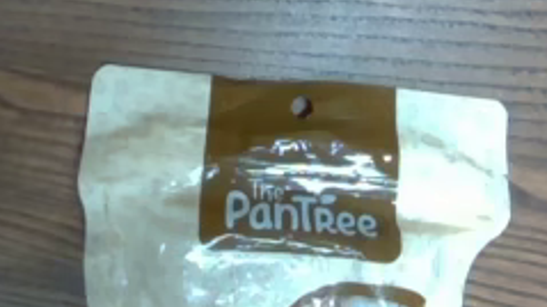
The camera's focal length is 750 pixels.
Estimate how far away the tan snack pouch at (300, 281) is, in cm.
27.8
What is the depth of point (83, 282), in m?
0.282
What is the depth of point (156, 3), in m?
0.275
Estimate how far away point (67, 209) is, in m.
0.279
